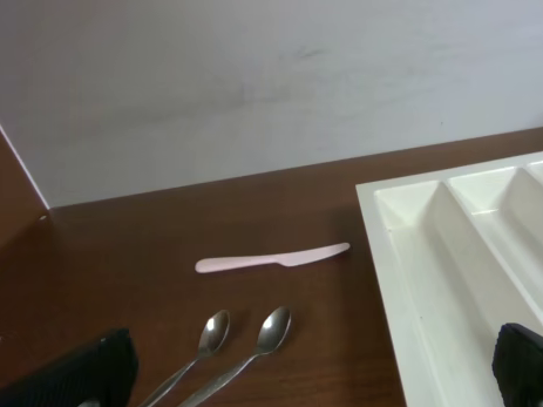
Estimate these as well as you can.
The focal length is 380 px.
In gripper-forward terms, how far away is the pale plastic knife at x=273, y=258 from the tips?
around 28.2 cm

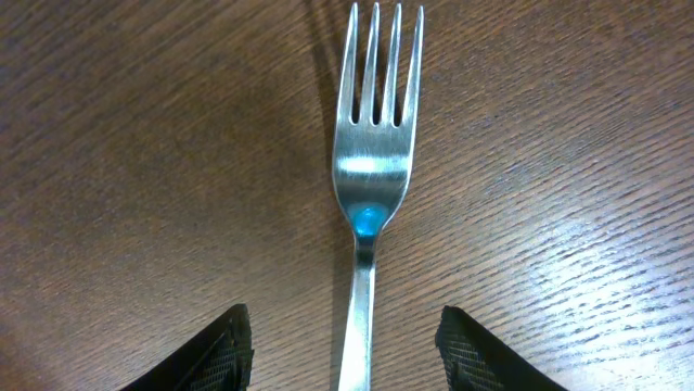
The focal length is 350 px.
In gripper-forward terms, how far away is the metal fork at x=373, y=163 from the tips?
around 3.7 cm

